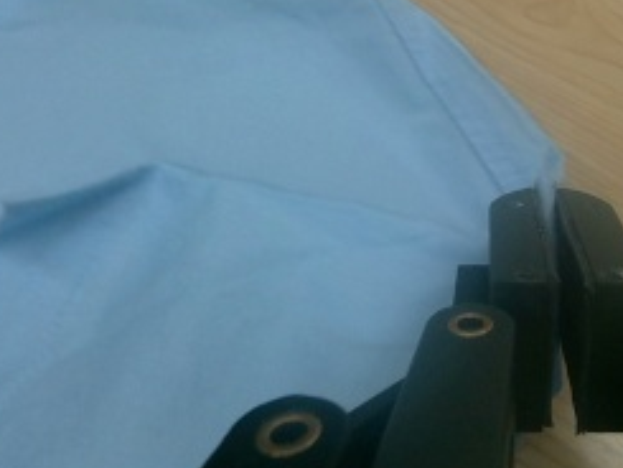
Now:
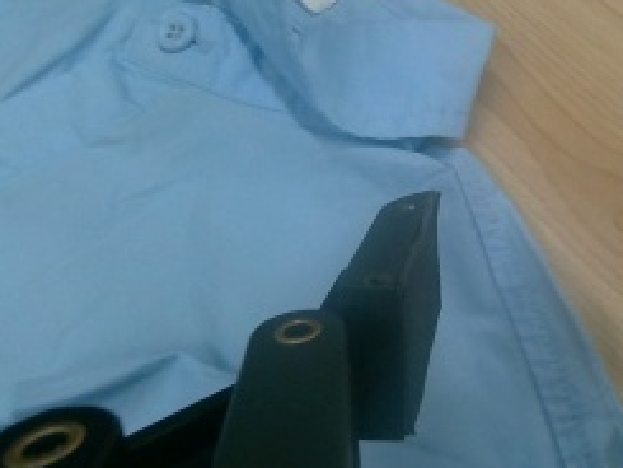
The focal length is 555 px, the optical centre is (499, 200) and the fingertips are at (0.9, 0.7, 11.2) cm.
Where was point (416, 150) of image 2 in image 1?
out of view
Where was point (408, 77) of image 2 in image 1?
out of view
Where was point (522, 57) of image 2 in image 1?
out of view
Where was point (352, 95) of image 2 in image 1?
out of view
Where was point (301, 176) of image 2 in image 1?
[227, 22]
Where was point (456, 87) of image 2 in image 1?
out of view
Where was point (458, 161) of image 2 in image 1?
out of view
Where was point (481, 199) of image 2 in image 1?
[400, 13]
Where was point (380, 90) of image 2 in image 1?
out of view
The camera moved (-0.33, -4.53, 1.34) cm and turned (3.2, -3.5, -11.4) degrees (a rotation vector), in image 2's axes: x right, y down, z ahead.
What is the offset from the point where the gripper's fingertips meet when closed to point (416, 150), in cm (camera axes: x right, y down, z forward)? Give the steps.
In image 1: out of view, so can't triangulate
Depth by eye ≈ 14.4 cm
Right of the camera = (x − centre x) × depth / focal length = (416 − 499) × 14.4 / 555 = -2.2 cm
Down from the camera = (y − centre y) × depth / focal length = (150 − 200) × 14.4 / 555 = -1.3 cm
From the fingertips = (right, down, depth) − fingertips = (-2.2, -1.3, 14.4) − (0.9, 0.7, 11.2) = (-3.1, -2.0, 3.2) cm
Would closing now pinch that exact spot? no
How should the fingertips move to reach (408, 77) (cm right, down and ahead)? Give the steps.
In image 1: out of view, so can't triangulate
Depth by eye ≈ 14.8 cm
Right of the camera = (x − centre x) × depth / focal length = (408 − 499) × 14.8 / 555 = -2.4 cm
Down from the camera = (y − centre y) × depth / focal length = (77 − 200) × 14.8 / 555 = -3.3 cm
From the fingertips = (right, down, depth) − fingertips = (-2.4, -3.3, 14.8) − (0.9, 0.7, 11.2) = (-3.3, -4.0, 3.6) cm
Would closing now pinch that exact spot? no
